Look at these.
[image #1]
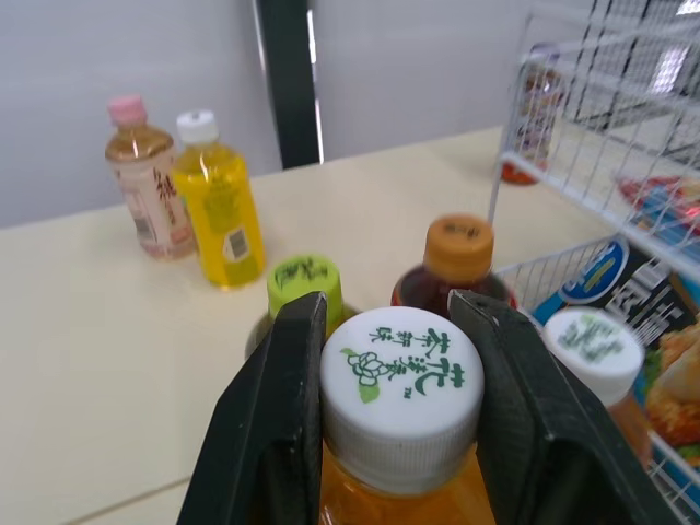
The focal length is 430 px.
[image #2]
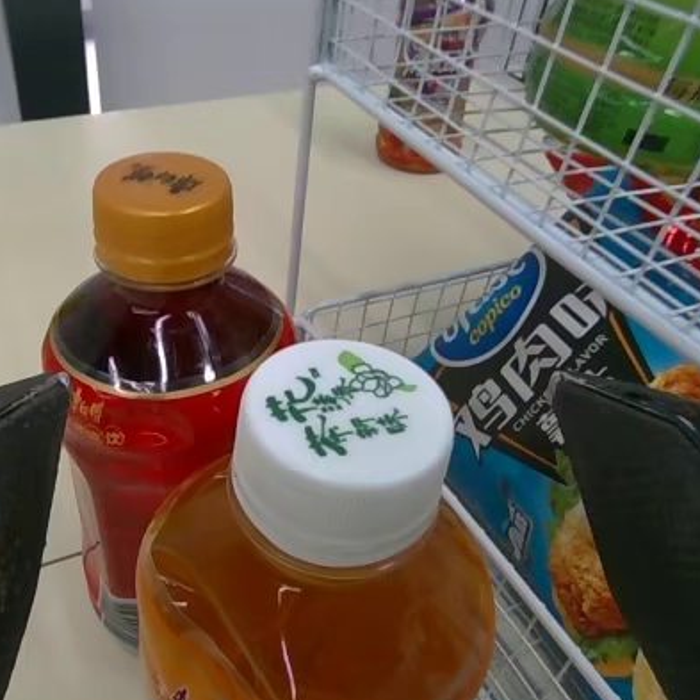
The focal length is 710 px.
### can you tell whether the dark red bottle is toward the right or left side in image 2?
left

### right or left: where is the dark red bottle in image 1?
right

